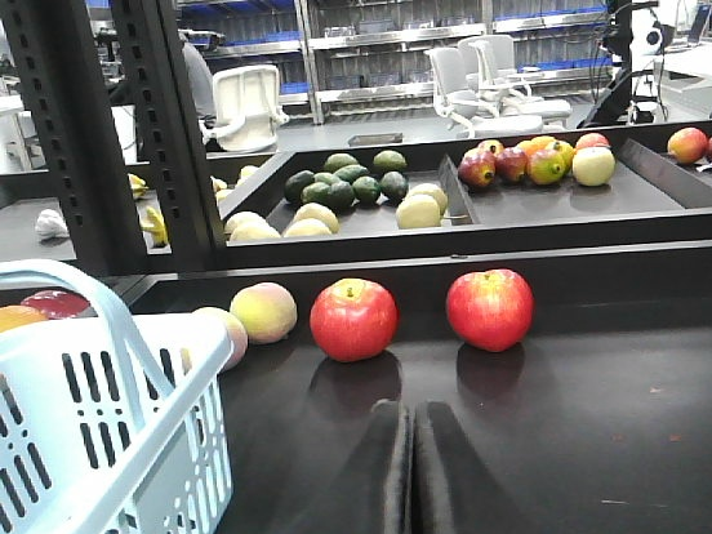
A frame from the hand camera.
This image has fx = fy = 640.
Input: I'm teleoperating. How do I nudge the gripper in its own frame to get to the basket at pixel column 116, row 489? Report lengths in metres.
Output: left 0.15 metres, then down 0.14 metres, then forward 0.17 metres
